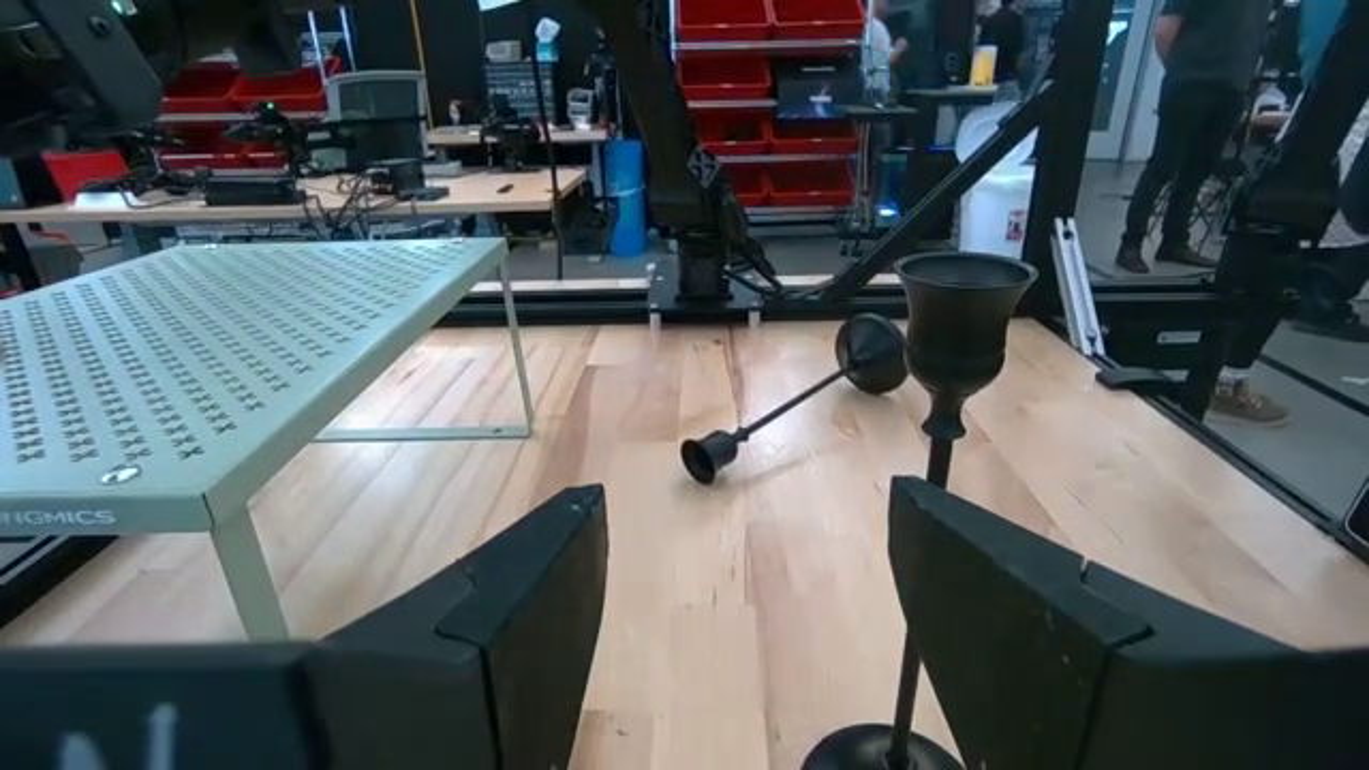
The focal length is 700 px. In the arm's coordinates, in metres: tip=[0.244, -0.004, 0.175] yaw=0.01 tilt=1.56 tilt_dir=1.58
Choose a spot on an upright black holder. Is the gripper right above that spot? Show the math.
Upright black holder: pixel (940, 428)
Where the gripper would land: below the picture
Gap right in the picture ≈ 0.053 m
Gap up in the picture ≈ 0.064 m
Picture right, in the arm's axes = (cos(yaw), sin(yaw)) = (cos(0.01), sin(0.01)) = (1.000, 0.010)
Picture up, in the arm's axes = (-sin(yaw), cos(yaw)) = (-0.010, 1.000)
Move = gap right × picture right + gap up × picture up = 0.053 × (1.000, 0.010) + 0.064 × (-0.010, 1.000) = (0.052, 0.065) m
New position = tip + move = (0.244, -0.004) + (0.052, 0.065) = (0.296, 0.061) m
Length of the move = √(0.052² + 0.065²) = 0.083 m
Lined up (within 0.02 m)? 0.083 ≥ 0.02, so no
